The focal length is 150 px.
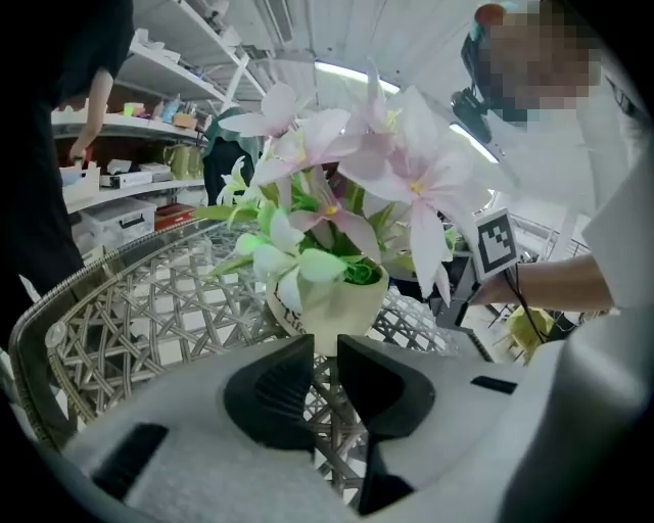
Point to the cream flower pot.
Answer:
(336, 301)

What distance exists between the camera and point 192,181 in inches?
40.07

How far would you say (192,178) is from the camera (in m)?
1.034
